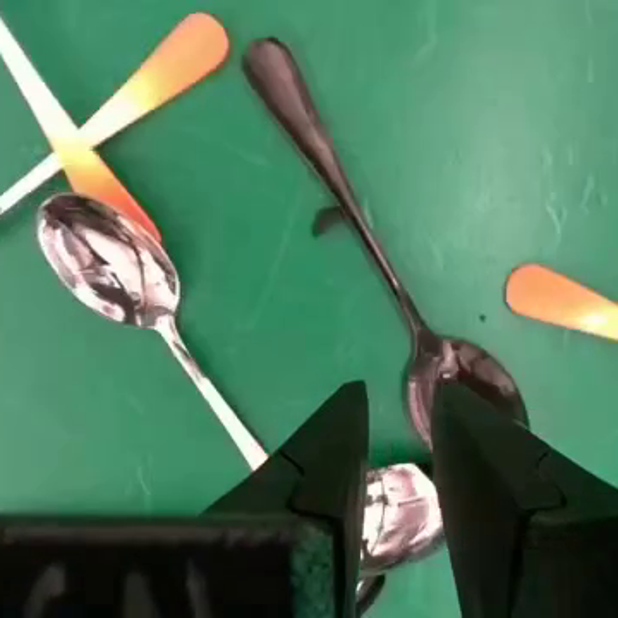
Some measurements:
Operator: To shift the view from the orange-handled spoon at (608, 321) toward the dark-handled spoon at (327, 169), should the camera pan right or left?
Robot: Left.
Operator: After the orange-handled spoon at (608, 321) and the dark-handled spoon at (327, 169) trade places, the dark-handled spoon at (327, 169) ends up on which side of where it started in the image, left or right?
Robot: Right.
